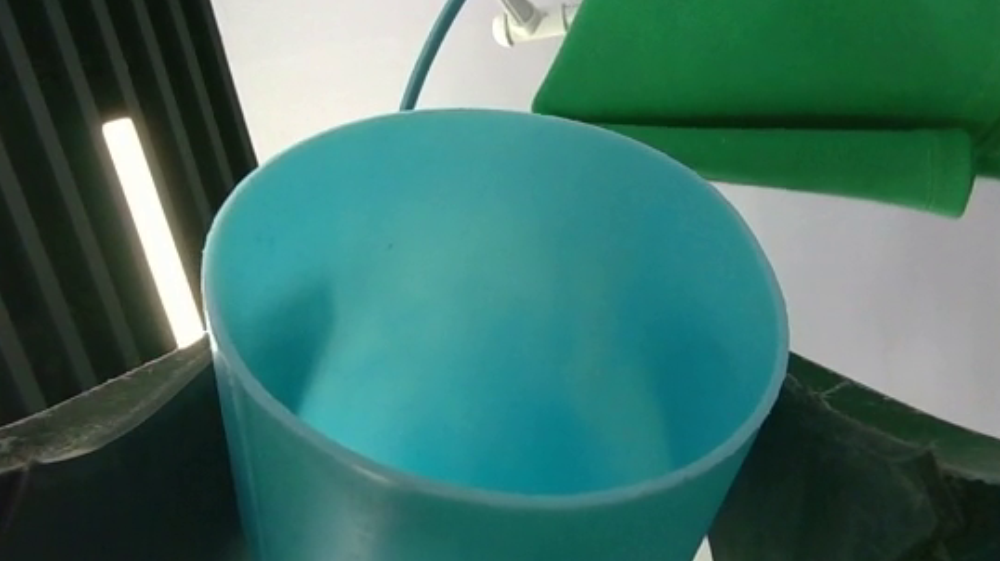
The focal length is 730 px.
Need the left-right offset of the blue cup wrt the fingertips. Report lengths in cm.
0.4 to the right
